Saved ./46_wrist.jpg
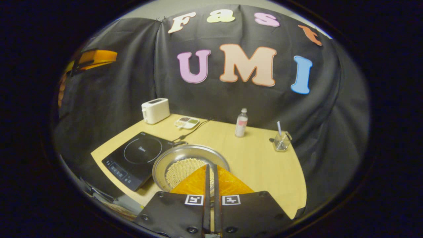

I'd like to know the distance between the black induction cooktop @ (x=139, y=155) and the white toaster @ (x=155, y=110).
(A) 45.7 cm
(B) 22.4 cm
A
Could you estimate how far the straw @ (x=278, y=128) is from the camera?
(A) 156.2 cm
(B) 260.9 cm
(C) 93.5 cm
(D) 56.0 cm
D
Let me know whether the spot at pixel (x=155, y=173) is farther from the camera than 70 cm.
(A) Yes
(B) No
B
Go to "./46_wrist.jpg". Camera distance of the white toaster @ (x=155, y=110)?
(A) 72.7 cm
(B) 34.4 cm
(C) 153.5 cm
A
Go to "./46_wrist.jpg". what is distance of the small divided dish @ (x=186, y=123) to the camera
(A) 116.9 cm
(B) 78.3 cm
B
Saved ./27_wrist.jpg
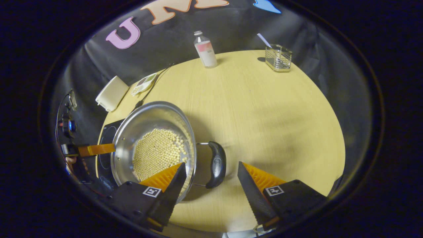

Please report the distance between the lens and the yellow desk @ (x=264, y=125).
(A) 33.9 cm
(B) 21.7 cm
B
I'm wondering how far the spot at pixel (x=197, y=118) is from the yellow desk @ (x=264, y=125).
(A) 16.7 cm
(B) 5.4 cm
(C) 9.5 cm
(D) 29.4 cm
A
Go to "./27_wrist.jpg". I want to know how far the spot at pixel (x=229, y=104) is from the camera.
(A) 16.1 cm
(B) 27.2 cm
B
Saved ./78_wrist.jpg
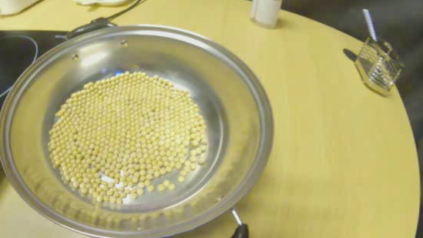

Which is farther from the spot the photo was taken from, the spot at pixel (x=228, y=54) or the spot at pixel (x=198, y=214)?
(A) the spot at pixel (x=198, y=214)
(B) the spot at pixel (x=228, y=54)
B
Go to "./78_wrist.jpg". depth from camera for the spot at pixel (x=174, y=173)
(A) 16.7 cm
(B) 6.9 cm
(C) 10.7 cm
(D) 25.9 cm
D
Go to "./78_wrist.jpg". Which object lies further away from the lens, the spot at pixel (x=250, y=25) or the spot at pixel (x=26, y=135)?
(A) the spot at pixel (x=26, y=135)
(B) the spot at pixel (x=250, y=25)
B
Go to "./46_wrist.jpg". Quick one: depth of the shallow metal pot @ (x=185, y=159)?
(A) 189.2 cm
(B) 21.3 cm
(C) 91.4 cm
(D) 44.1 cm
D
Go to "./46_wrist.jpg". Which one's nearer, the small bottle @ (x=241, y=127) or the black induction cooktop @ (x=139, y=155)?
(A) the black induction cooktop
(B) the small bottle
A
